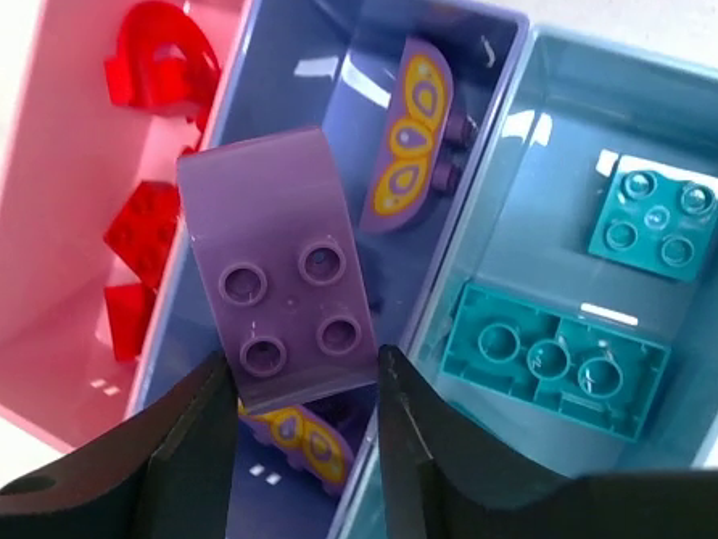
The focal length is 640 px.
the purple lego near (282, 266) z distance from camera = 0.12m
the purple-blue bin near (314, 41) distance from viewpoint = 0.21m
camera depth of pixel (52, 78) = 0.21m
